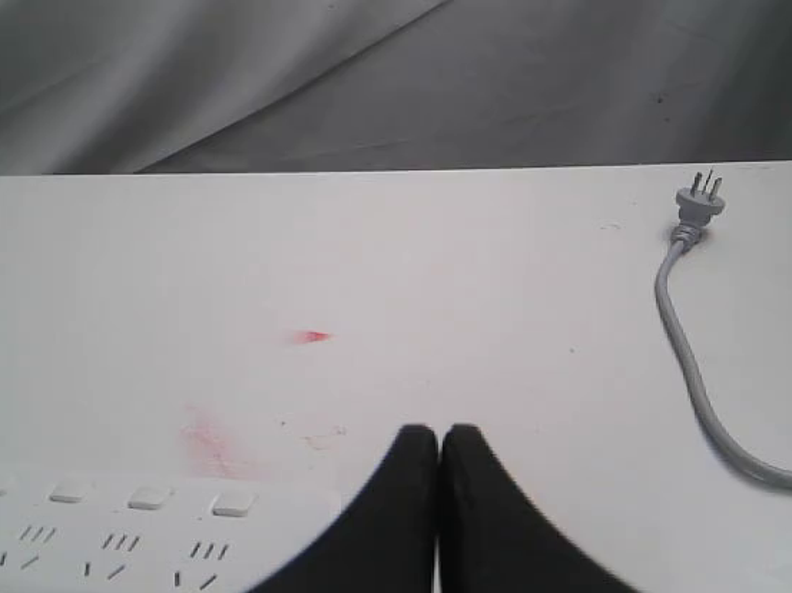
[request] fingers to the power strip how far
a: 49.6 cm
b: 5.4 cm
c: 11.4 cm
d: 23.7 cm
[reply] d
